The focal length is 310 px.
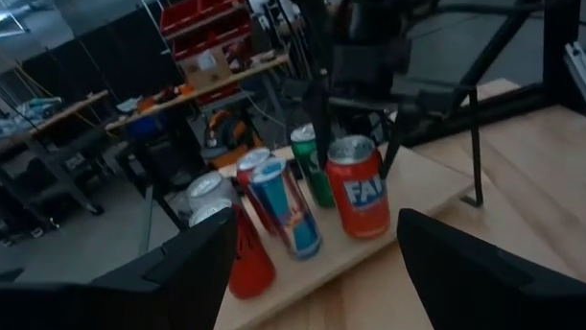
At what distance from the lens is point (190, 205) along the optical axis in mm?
414

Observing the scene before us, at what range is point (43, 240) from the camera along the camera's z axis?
320.8cm

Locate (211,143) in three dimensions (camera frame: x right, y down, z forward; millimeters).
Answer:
(-601, -159, 2295)

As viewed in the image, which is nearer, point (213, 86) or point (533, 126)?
point (533, 126)

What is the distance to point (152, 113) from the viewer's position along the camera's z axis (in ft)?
9.29

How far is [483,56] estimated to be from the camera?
54.4 cm

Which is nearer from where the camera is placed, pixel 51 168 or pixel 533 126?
pixel 533 126

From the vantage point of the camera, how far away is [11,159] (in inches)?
122.92

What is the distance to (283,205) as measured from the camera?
37.3 cm

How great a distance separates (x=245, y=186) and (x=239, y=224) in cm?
9.7

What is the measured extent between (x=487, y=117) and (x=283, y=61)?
83.70 inches

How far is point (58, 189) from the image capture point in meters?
3.20

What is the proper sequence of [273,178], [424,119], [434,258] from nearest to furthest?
[434,258], [424,119], [273,178]

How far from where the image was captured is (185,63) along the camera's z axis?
2.65 m

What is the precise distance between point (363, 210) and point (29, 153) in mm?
3870

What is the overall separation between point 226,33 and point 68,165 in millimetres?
2254

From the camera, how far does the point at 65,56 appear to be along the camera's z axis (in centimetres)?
406.3

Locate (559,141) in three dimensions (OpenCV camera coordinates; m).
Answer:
(0.429, -0.038, 0.495)

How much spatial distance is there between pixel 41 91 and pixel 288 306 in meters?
5.15

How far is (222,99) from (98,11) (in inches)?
90.13

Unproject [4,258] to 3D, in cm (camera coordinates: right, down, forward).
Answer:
(-295.8, 95.8, 313.4)

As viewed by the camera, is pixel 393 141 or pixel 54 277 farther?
pixel 54 277

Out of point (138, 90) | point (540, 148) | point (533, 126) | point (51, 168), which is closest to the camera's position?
point (540, 148)
